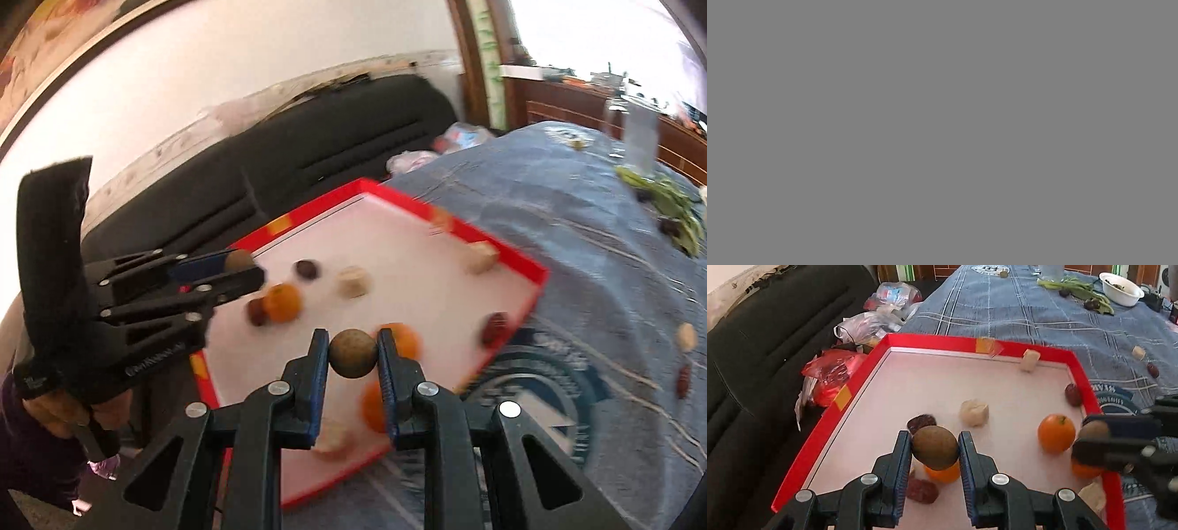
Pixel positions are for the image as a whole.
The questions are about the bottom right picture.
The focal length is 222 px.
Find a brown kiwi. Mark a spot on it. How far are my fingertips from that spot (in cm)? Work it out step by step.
Where the fingertips would meet: pixel (933, 438), depth ≈ 13.1 cm
Brown kiwi: pixel (935, 448), depth ≈ 10.7 cm
Forward = object depth − fingertip depth = 10.7 − 13.1 = -2.4 cm
Right of the fingertips ≈ 0.1 cm
Down from the fingertips ≈ -0.1 cm
Distance = √(forward² + right² + down²) = √((-2.4)² + 0.1² + (-0.1)²) = 2.4 cm
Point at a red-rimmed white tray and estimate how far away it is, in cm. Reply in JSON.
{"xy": [984, 344], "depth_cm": 27.6}
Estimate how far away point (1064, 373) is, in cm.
25.2
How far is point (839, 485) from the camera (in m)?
0.161
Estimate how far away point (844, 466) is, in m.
0.176
